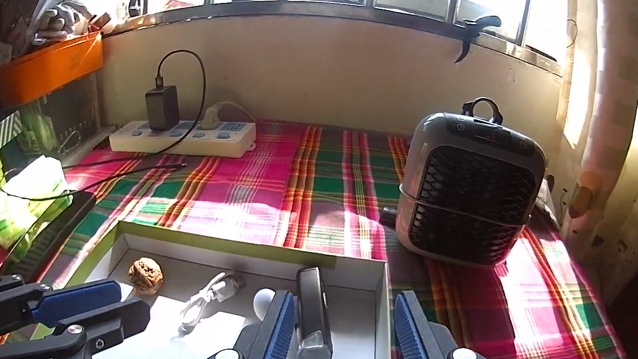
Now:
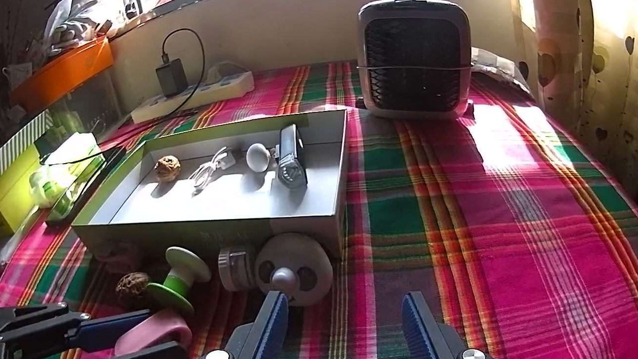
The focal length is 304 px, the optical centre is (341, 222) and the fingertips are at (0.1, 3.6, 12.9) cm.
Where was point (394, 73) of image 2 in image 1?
[445, 214]
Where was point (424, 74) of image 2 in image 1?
[479, 223]
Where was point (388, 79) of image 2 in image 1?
[436, 219]
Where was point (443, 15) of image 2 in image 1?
[524, 162]
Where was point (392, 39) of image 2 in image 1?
[457, 175]
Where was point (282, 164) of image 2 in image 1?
[308, 345]
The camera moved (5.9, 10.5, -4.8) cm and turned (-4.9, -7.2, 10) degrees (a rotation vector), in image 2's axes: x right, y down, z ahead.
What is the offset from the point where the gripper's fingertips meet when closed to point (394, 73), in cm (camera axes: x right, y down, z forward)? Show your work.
In image 1: (445, 214)
Lens distortion: too large to triangulate
Estimated depth ≈ 27.5 cm
Right of the camera ≈ 5.2 cm
Down from the camera ≈ -14.9 cm
From the fingertips = (right, down, depth) - fingertips = (5.2, -14.9, 27.5) - (0.1, 3.6, 12.9) = (5.1, -18.5, 14.6) cm
Is that point where the fingertips would close? no
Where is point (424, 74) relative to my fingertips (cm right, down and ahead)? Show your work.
In image 1: (479, 223)
Lens distortion: large, but it mostly cancels out here
Without the rotation = (479, 223) rotated by (4.9, 7.2, -10) degrees = (525, 167)
Disparity in x = 525 - 424 = 101 px
Pixels from centre = 525 - 341 = 184 px
Depth = (focal length × move right - pixels from centre × move ahead) / disparity = (304 × 5.9 - 184 × (-4.8)) / 101 = (1793.6 - (-883.2)) / 101 = 2676.8 / 101 = 26.5 cm
Right of the camera ≈ 8.1 cm
Down from the camera ≈ -14.6 cm
From the fingertips = (right, down, depth) - fingertips = (8.1, -14.6, 26.5) - (0.1, 3.6, 12.9) = (8.0, -18.2, 13.6) cm
Is that point where the fingertips would close? no
